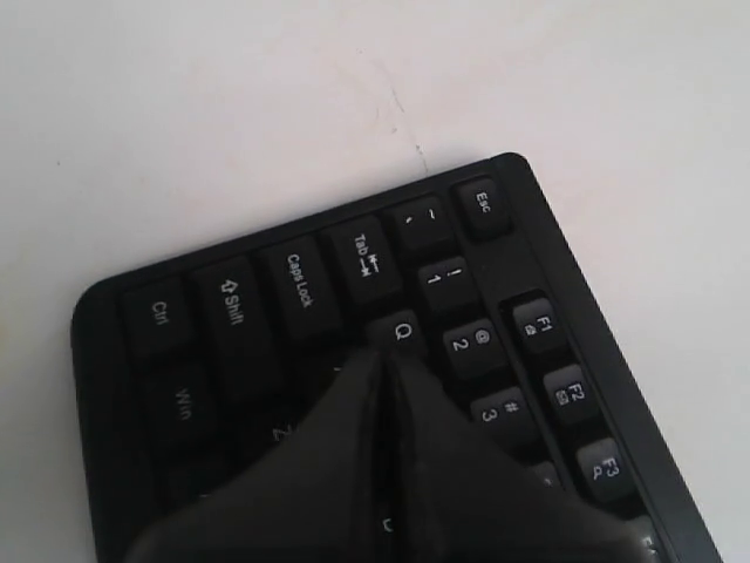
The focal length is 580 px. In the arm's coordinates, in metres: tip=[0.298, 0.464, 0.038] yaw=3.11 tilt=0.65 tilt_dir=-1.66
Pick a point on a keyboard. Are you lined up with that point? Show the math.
Keyboard: at (206, 348)
Going straight down, the gripper lands at: (368, 423)
Gap right in the picture ≈ -0.044 m
Gap up in the picture ≈ 0.018 m
Picture right, in the arm's axes = (cos(yaw), sin(yaw)) = (cos(3.11), sin(3.11)) = (-1.000, 0.032)
Picture up, in the arm's axes = (-sin(yaw), cos(yaw)) = (-0.032, -1.000)
Move = gap right × picture right + gap up × picture up = -0.044 × (-1.000, 0.032) + 0.018 × (-0.032, -1.000) = (0.043, -0.019) m
Goal = tip + move = (0.298, 0.464) + (0.043, -0.019) = (0.341, 0.445) m
Length of the move = √(0.043² + (-0.019)²) = 0.047 m
Lined up (within 0.02 m)? 0.047 ≥ 0.02, so no
